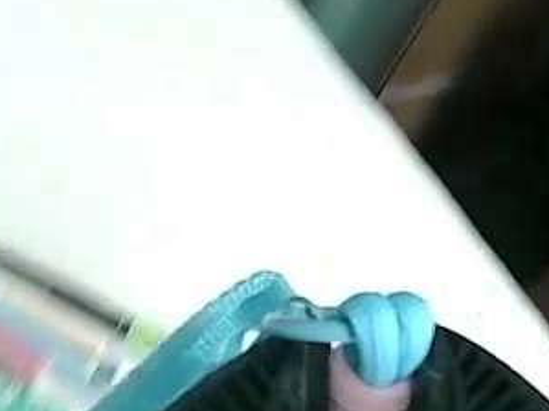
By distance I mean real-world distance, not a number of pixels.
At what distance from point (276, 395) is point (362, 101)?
0.516 metres

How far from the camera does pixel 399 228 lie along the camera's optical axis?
21.44 inches

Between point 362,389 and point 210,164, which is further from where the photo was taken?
point 210,164

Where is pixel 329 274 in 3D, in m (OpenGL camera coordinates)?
(0.032, -0.041, -0.493)

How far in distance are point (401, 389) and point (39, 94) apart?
1.339 ft

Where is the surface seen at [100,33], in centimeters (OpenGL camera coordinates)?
(-10.7, 10.8, -55.0)

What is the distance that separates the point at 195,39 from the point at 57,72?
0.354 ft

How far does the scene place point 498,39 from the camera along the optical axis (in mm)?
1519

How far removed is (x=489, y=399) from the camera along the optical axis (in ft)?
0.369

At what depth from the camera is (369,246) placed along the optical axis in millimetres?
522

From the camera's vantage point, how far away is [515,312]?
53.6 centimetres

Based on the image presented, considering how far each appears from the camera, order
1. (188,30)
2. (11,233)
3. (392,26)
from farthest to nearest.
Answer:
(392,26) > (188,30) > (11,233)

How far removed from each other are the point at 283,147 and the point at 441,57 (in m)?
0.978

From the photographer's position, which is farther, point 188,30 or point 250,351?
point 188,30

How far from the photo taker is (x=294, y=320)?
0.431ft

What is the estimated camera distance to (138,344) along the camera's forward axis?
1.351ft

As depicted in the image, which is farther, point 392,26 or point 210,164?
point 392,26

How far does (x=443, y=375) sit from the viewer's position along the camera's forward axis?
12.2 centimetres

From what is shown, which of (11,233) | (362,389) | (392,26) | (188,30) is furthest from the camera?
(392,26)

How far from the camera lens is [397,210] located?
0.555 meters

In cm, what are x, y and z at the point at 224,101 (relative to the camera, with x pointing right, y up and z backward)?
(-3.2, 6.8, -55.5)

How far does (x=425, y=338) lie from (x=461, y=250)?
0.440 meters

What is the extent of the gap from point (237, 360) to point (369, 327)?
0.067ft
